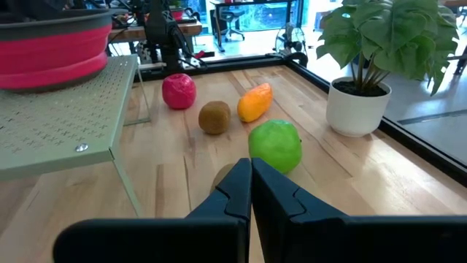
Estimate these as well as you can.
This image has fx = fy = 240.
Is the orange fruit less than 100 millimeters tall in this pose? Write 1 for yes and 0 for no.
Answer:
1
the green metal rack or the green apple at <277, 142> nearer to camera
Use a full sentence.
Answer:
Between the green metal rack and the green apple at <277, 142>, the one more in the foreground is the green metal rack.
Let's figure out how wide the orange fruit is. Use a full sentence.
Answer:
A grasp on the orange fruit requires a jaw opening of about 55 millimeters.
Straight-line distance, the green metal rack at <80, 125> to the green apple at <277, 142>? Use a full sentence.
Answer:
distance from the green metal rack at <80, 125> to the green apple at <277, 142> is roughly 221 millimeters
